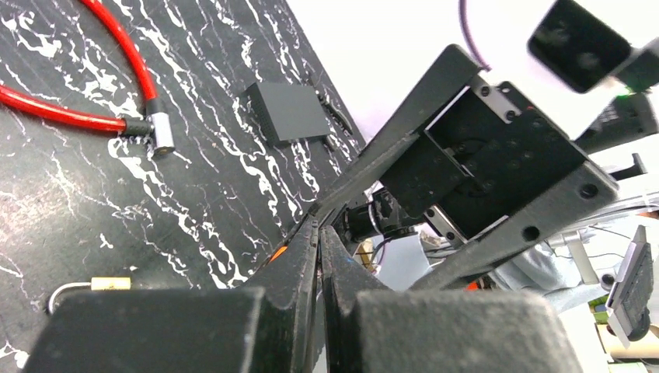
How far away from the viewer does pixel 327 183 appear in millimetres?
625

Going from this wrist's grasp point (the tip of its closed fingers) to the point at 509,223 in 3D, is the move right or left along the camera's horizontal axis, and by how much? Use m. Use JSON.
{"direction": "right", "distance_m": 0.097}

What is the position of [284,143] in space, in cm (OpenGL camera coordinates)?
(-6.3, 7.5, -54.8)

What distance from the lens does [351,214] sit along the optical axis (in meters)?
0.60

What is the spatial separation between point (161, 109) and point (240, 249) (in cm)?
18.8

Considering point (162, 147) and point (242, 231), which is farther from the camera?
point (242, 231)

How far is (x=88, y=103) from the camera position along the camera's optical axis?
33.3 cm

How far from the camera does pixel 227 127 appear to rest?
0.47 m

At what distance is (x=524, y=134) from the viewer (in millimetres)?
182

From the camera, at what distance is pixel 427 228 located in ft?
2.94

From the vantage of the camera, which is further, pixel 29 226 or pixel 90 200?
pixel 90 200

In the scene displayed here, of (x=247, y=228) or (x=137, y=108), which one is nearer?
(x=137, y=108)

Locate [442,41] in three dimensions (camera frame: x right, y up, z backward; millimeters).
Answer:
(243, 302, -680)

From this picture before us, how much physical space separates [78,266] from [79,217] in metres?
0.04

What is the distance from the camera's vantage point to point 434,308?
0.03 meters

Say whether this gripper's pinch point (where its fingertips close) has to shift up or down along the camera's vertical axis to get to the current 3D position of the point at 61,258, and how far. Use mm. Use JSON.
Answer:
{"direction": "down", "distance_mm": 40}

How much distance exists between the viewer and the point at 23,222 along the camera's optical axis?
0.27 m

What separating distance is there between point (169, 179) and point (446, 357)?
1.293ft

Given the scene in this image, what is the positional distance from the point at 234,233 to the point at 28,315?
209mm

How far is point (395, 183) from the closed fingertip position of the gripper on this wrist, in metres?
0.09

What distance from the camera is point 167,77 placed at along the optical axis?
42.0cm

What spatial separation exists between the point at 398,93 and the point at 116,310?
78.9cm

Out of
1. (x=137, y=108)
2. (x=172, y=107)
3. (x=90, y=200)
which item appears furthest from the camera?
(x=172, y=107)

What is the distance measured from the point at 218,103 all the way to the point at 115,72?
13.5 centimetres

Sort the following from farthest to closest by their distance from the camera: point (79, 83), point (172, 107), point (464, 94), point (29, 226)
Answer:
1. point (172, 107)
2. point (79, 83)
3. point (29, 226)
4. point (464, 94)

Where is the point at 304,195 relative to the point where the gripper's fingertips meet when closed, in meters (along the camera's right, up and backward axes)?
(-0.029, 0.008, -0.411)

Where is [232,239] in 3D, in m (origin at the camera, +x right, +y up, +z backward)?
(-0.113, -0.062, -0.419)
